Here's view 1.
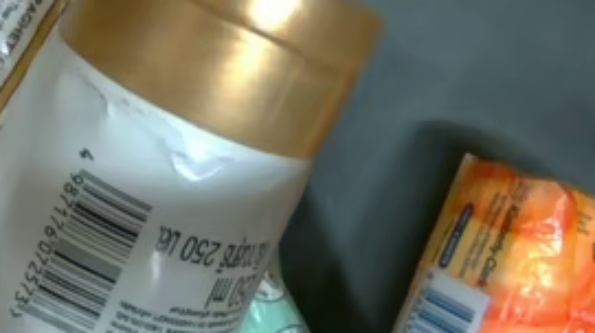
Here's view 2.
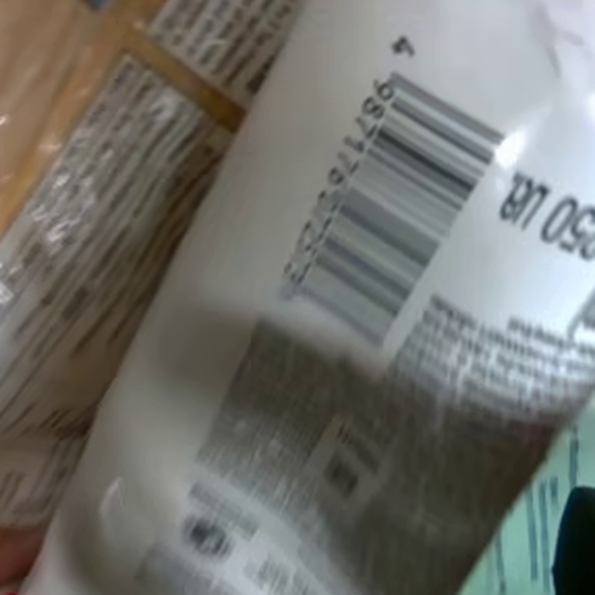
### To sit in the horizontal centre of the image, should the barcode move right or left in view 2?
left

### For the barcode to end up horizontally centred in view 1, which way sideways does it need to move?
right

